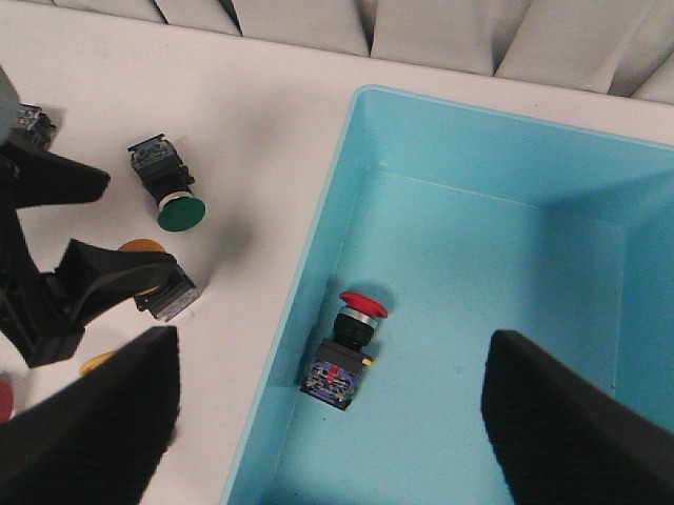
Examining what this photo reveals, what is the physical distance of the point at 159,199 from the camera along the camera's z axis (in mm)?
424

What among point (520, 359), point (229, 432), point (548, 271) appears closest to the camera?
point (520, 359)

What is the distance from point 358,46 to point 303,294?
267 mm

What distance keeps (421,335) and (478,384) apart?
0.053m

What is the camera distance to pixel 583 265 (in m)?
0.411

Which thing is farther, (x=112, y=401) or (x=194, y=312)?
(x=194, y=312)

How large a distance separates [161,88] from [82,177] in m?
0.227

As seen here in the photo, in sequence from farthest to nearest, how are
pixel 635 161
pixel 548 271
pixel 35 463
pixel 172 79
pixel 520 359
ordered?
pixel 172 79 → pixel 548 271 → pixel 635 161 → pixel 520 359 → pixel 35 463

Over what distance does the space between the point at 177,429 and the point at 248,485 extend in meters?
0.106

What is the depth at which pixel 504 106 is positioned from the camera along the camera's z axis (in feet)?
1.551

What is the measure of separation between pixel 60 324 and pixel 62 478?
189 mm

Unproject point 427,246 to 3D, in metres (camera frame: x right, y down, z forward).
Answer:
(0.076, 0.005, 0.423)

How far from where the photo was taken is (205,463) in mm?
373

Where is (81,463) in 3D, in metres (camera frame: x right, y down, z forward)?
(-0.038, 0.033, 0.078)

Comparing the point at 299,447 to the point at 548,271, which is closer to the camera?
the point at 299,447

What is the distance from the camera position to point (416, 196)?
439 millimetres

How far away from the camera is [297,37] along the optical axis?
49.0 cm

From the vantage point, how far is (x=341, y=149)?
341 mm

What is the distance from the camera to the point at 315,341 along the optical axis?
1.300 feet

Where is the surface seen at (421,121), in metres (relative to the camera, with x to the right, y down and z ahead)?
(0.063, -0.085, 0.372)

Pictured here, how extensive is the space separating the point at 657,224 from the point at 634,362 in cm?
9.9

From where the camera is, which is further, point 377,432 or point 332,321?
point 332,321

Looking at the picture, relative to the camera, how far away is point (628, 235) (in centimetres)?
41.2
